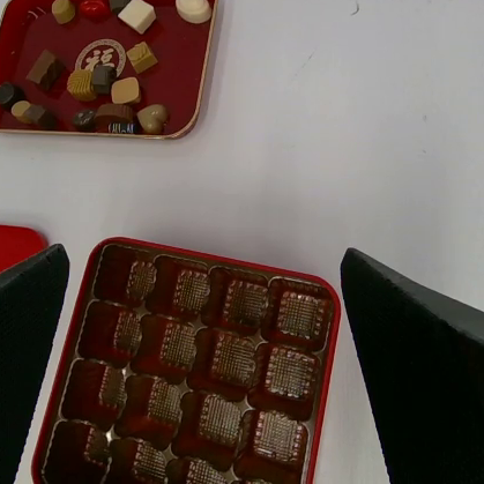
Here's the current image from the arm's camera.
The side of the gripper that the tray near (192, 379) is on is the left.
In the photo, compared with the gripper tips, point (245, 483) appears lower.
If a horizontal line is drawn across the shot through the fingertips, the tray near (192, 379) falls below it.
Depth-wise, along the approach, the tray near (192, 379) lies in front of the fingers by 3.5cm.
